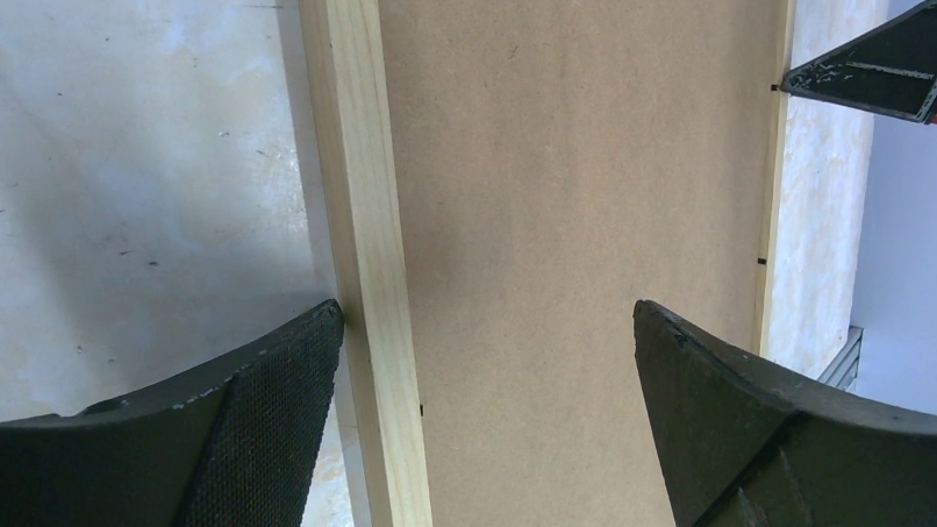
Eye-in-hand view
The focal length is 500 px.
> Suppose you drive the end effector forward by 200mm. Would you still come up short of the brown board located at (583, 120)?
no
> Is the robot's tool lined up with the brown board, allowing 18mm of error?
no
